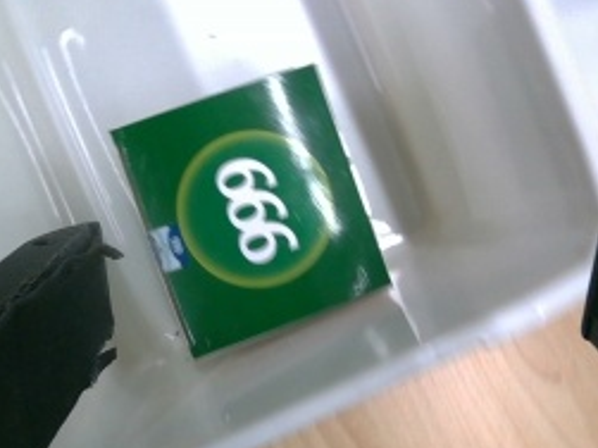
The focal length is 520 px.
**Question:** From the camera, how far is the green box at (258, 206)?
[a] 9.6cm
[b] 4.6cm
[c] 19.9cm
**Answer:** [c]

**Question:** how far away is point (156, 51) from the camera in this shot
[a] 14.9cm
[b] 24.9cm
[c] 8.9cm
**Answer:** [b]

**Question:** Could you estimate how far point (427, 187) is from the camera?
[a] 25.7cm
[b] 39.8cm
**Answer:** [a]

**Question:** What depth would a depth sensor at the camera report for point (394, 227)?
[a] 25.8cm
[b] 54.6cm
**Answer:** [a]

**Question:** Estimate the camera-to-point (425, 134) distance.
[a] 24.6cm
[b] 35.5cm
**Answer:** [a]

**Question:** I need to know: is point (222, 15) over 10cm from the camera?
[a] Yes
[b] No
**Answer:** [a]

